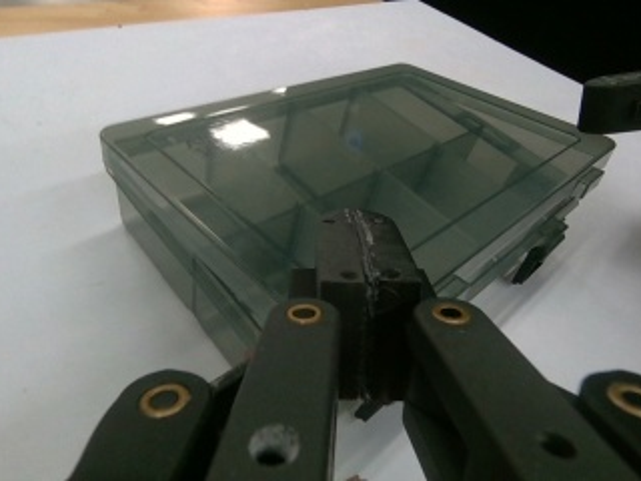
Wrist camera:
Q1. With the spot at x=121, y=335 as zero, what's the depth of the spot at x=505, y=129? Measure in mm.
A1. 92

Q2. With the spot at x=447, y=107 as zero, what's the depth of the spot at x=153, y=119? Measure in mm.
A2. -83

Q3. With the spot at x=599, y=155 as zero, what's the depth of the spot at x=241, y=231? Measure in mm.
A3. -76

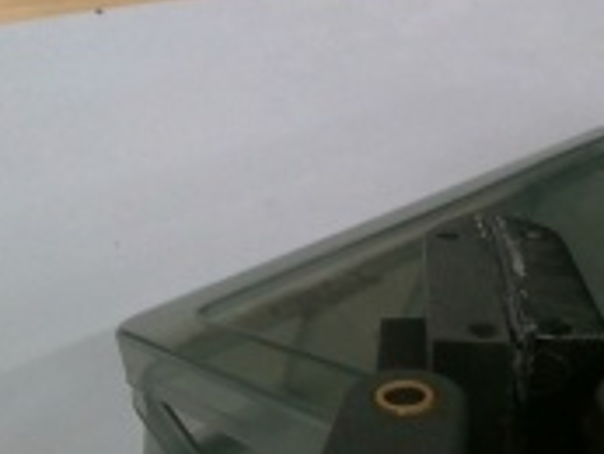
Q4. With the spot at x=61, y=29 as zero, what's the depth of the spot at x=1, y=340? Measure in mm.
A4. -110

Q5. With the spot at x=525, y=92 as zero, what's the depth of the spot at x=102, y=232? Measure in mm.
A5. -124

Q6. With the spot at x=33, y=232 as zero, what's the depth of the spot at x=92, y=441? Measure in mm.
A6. -47

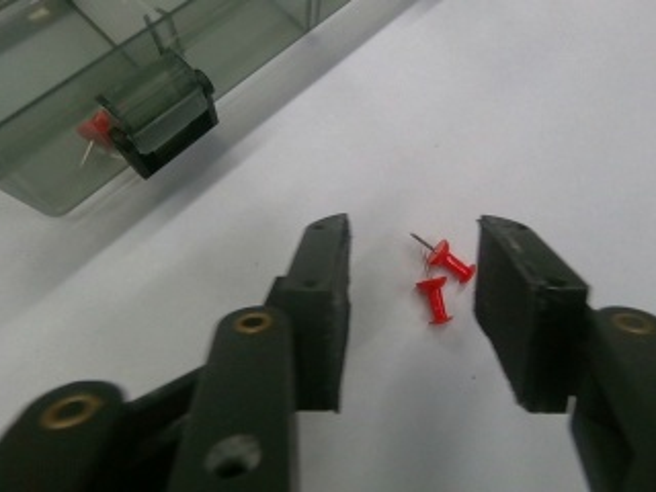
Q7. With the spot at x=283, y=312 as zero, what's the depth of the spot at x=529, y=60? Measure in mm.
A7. 83

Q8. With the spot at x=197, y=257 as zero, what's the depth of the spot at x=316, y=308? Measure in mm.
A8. -57

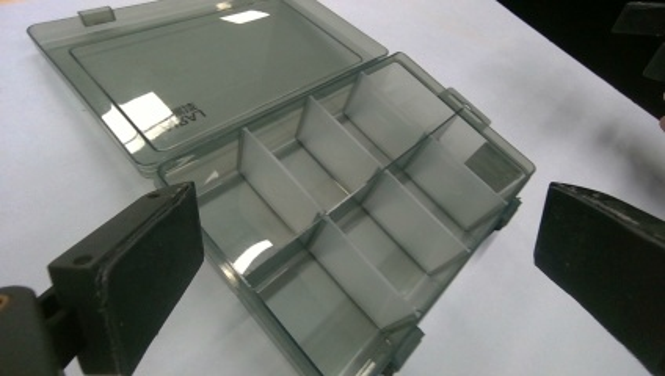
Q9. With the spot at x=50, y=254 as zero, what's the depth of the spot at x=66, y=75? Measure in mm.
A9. 41

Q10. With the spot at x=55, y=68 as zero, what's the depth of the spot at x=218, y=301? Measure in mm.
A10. -36

